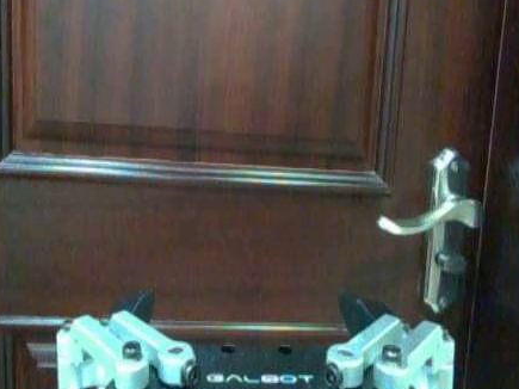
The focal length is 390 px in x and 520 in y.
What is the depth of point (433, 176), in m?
0.428
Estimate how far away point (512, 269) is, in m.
0.397
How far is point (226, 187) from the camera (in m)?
0.409
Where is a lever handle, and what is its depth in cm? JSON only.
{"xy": [465, 210], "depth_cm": 40.6}
